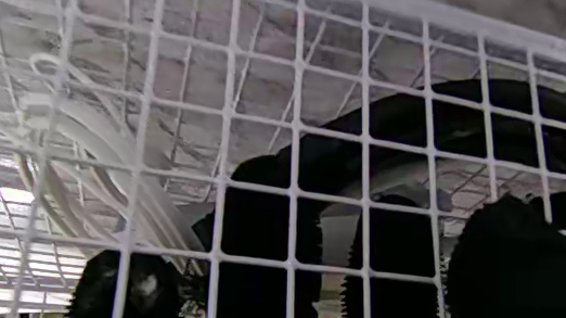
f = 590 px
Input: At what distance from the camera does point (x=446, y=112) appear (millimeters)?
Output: 135 millimeters.
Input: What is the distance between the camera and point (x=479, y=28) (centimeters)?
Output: 13.6 centimeters.
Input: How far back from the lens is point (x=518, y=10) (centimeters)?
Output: 16.3 centimeters.
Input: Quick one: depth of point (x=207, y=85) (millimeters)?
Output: 189 millimeters.
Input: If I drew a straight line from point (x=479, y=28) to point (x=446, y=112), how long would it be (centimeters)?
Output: 2.1 centimeters.
